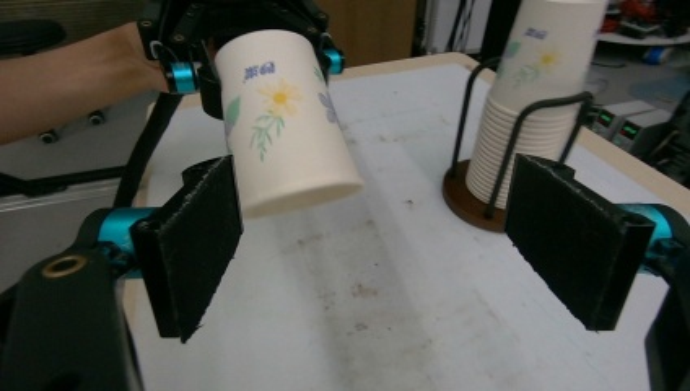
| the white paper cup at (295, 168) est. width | 5.1 cm |
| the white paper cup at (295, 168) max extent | 8.5 cm |
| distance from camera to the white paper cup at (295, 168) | 14.9 cm |
